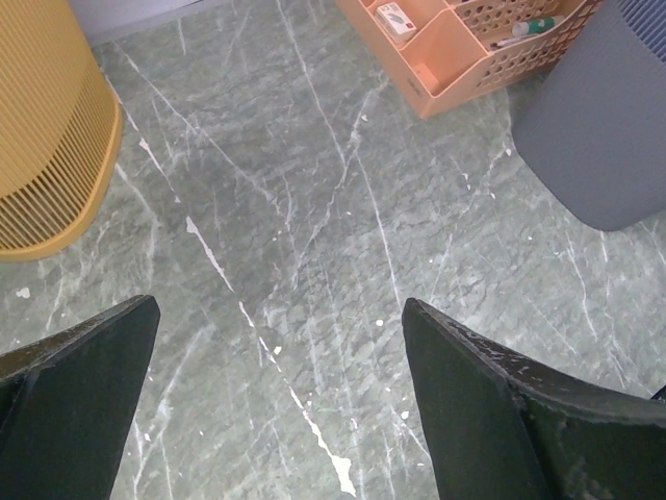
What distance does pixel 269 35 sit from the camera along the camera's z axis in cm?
60.8

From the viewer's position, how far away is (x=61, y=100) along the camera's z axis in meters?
0.38

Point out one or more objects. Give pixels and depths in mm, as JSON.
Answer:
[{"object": "grey bin", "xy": [628, 125], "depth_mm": 474}]

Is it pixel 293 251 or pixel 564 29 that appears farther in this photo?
pixel 564 29

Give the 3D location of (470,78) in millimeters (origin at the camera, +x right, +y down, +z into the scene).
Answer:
(171, -214, 575)

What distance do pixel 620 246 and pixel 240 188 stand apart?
1.552ft

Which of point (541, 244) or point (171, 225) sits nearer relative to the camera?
point (171, 225)

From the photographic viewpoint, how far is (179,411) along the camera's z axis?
1.352 feet

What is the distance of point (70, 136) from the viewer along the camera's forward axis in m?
0.40

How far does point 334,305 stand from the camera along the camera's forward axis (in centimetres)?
48.2

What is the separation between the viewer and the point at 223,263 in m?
0.47

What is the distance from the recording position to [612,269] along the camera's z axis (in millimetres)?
568

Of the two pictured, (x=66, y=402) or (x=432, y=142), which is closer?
(x=66, y=402)

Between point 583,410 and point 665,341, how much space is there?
59.9cm

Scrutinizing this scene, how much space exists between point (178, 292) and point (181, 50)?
12.94 inches

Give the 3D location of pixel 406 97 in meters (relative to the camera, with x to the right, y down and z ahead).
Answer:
(0.096, -0.203, 0.608)

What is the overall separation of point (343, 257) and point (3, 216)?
0.33 metres

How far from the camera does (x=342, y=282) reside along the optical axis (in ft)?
1.62
